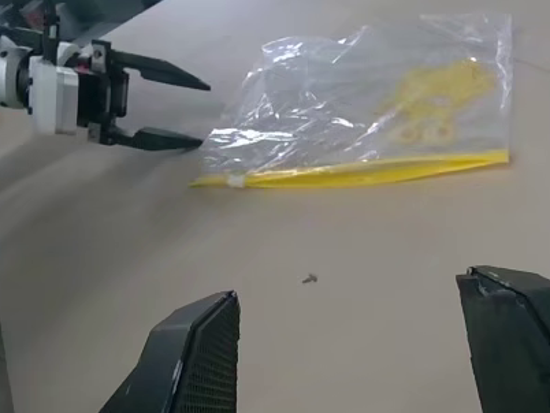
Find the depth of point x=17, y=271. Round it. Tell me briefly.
Looking through the camera, point x=17, y=271 is about 39 cm away.
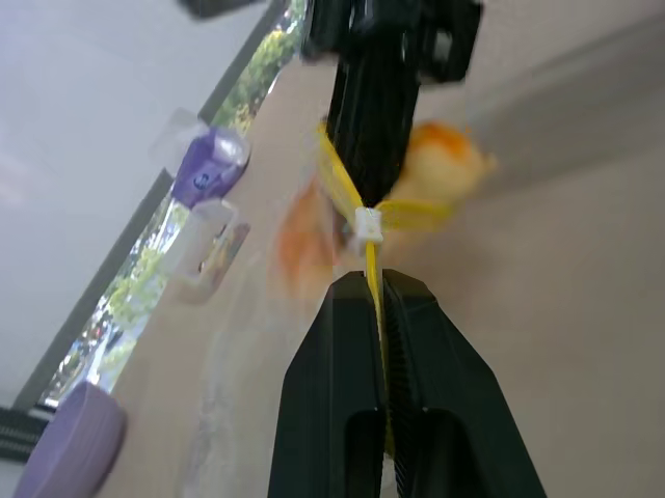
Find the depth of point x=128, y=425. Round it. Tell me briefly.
Looking through the camera, point x=128, y=425 is about 37 cm away.
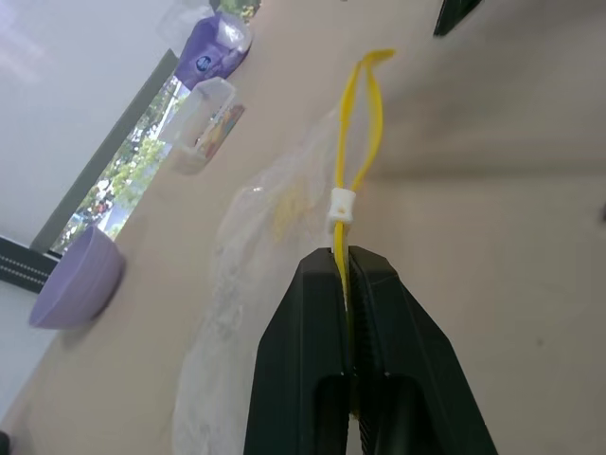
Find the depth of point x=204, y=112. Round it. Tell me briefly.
Looking through the camera, point x=204, y=112 is about 44 cm away.
